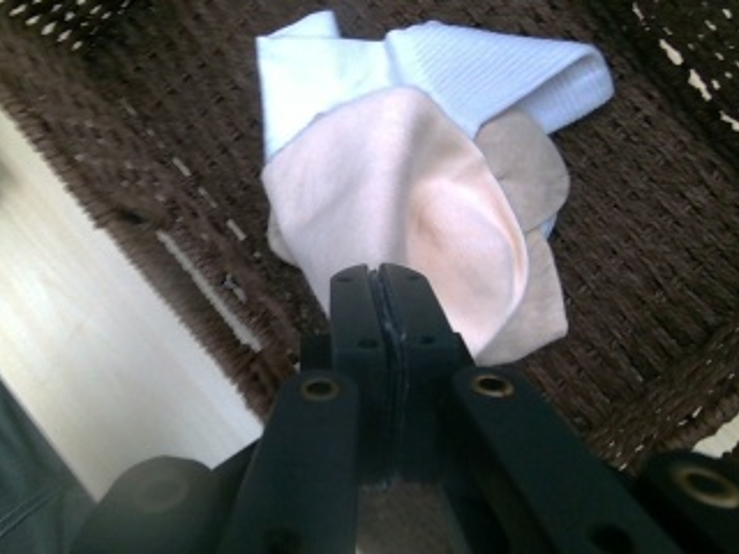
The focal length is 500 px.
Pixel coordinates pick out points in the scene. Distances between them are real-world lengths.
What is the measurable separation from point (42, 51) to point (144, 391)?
20.7 centimetres

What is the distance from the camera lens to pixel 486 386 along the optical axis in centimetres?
7.6

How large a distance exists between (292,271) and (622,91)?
0.683ft

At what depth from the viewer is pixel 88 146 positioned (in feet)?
0.738

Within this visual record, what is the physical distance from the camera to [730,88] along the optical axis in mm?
263

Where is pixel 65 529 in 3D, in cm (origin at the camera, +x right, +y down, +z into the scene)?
(-28.2, 23.5, 44.1)

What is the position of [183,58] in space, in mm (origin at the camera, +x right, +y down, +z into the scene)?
(-116, -136, 303)

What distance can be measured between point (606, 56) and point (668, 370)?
17.3 cm

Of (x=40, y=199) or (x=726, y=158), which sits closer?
(x=726, y=158)

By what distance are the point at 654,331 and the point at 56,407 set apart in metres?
0.373

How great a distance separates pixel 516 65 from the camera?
10.23 inches

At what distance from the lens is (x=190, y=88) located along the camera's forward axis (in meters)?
0.303

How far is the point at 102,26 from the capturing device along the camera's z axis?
29.7cm

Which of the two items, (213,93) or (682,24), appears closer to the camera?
(682,24)

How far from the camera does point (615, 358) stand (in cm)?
28.6

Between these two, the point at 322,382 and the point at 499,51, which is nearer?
the point at 322,382

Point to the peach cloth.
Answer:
[396, 195]

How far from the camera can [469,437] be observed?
0.068m
